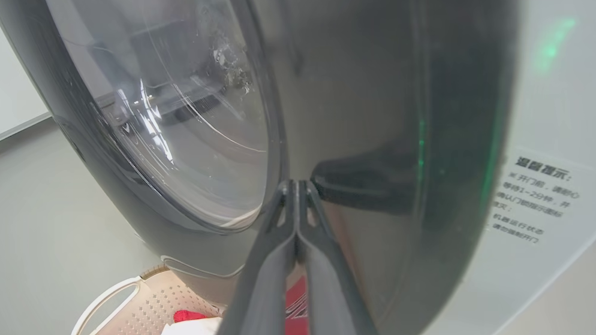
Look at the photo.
- Work out how far pixel 516,200 is from the camera's viewpoint.
- 11.9 cm.
- Work out how far pixel 113,280 is from the camera's viewpoint.
- 53.3 cm.
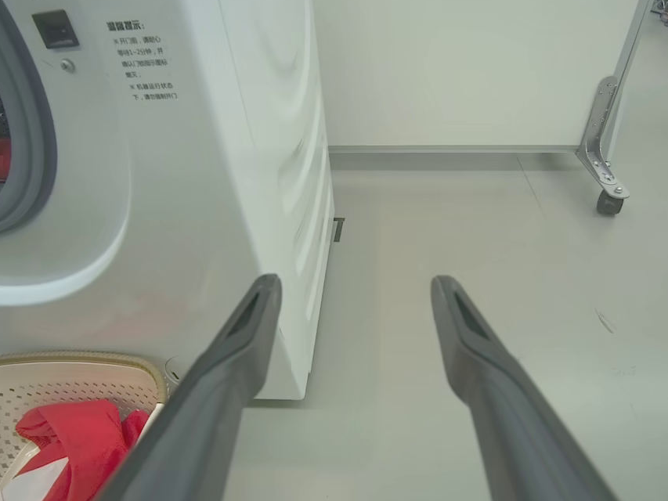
- Work out how far the caster wheel at 612,200 is from the camera's viewpoint.
- 72.8 cm.
- Work out how far pixel 384,184 is from the camera's viewpoint.
- 89.8 cm.
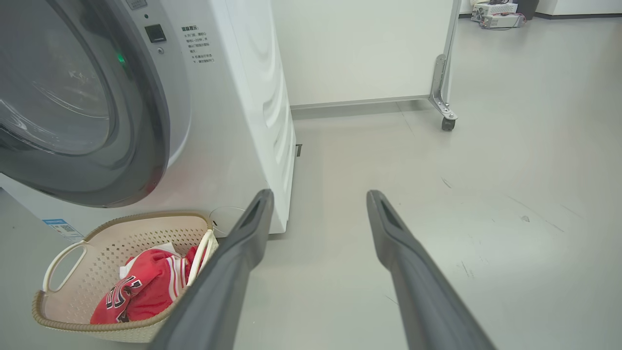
- Work out how far the basket at 121,223 is from the camera's viewpoint.
- 48.4 cm.
- Work out how far the washing machine door at 146,145 is from the camera's viewpoint.
- 32.5 cm.
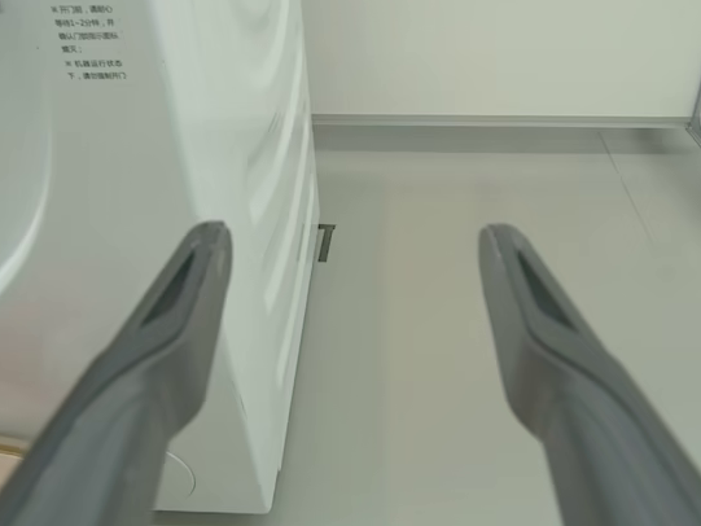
- Work out how far pixel 296,262 is from the camera's viewpoint.
- 64.2 cm.
- Work out how far pixel 351,166 is from the camera's viewpoint.
- 98.1 cm.
